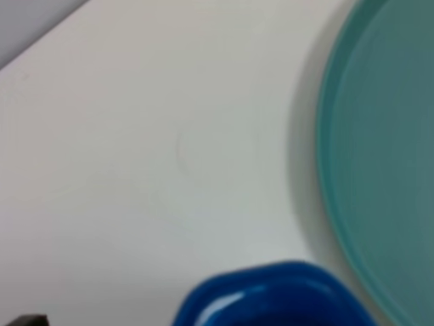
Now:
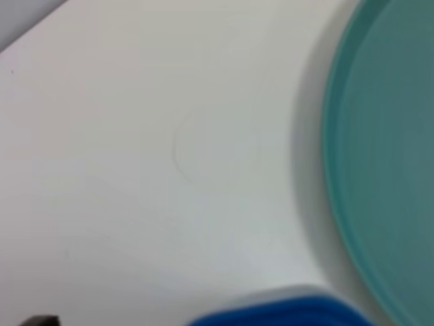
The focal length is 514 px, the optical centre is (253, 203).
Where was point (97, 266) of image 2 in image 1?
[108, 260]
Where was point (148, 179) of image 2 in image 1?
[154, 179]
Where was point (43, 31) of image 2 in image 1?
[56, 42]
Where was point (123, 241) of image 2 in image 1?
[132, 236]
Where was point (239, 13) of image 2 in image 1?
[238, 25]
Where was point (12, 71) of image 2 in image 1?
[27, 80]
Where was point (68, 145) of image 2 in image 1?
[80, 148]
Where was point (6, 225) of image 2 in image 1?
[23, 223]
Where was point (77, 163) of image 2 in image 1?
[89, 164]
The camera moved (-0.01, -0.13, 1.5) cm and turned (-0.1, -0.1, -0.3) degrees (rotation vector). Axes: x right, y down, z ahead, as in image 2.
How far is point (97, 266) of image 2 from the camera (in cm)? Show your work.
In image 1: (108, 260)
Lens distortion: small
With the camera's turn undone = (108, 260) rotated by (0.1, 0.1, 0.3) degrees = (109, 258)
Parallax in x = 109 − 97 = 12 px
Pixels from centre = 109 − 253 = -144 px
Depth = (focal length × move right − pixels from centre × move ahead) ÷ parallax = (514 × (-0.01) − (-144) × 1.5) ÷ 12 = (-5.14 − (-216)) ÷ 12 = 210.86 ÷ 12 = 17.6 cm
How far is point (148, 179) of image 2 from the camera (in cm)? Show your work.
In image 1: (154, 179)
Lens distortion: small
With the camera's turn undone = (154, 179) rotated by (0.1, 0.1, 0.3) degrees = (155, 178)
Parallax in x = 155 − 148 = 7 px, too small to triangulate
Depth ≈ 17.9 cm
